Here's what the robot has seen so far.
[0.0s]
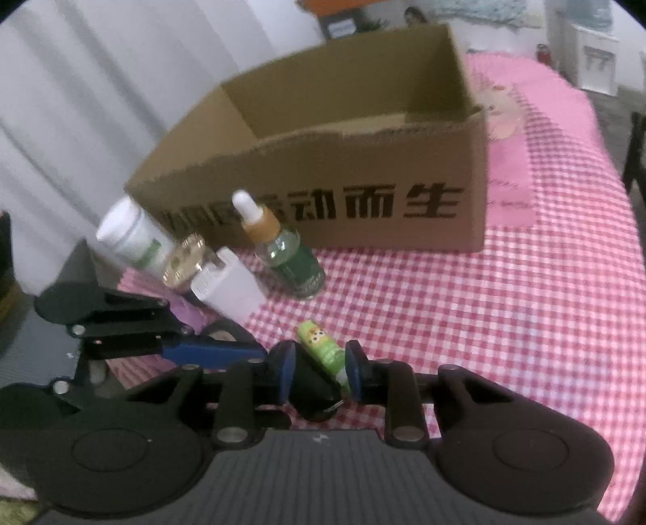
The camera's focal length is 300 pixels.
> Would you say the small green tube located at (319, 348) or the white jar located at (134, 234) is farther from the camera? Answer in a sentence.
For the small green tube located at (319, 348) versus the white jar located at (134, 234), the deeper object is the white jar.
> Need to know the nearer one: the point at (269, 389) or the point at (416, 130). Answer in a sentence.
Comparing how far the point at (269, 389) and the point at (416, 130) are from the camera, the nearer is the point at (269, 389).
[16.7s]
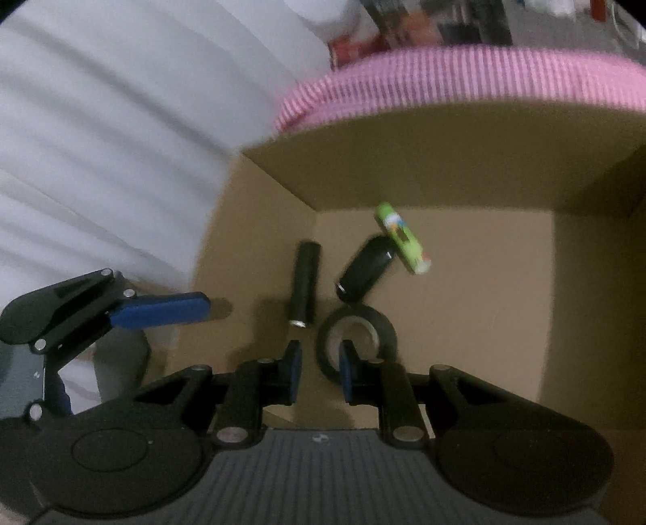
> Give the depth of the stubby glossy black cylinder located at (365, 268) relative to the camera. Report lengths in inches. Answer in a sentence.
In this image, the depth of the stubby glossy black cylinder located at (365, 268) is roughly 9.0 in.
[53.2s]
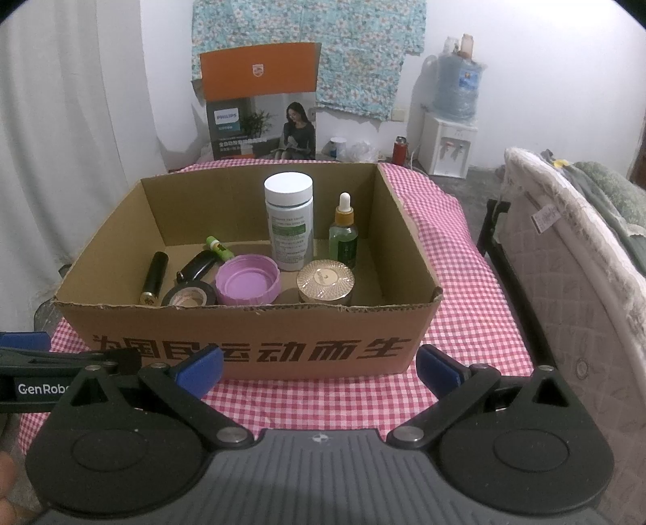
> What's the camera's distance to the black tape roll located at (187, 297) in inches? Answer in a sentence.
The camera is separated from the black tape roll located at (187, 297) by 12.8 in.
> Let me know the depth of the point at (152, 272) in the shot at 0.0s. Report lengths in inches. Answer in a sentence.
Relative to the camera, the point at (152, 272) in the shot at 0.0s sits at a depth of 10.3 in.
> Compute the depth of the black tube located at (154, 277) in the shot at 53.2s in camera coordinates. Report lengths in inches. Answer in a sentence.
From where the picture was taken, the black tube located at (154, 277) in the shot at 53.2s is about 13.1 in away.
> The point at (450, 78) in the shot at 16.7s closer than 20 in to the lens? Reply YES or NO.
YES.
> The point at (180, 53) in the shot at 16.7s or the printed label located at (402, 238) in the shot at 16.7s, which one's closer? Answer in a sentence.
Of the two, the printed label located at (402, 238) in the shot at 16.7s and the point at (180, 53) in the shot at 16.7s, the one nearest the camera is the printed label located at (402, 238) in the shot at 16.7s.
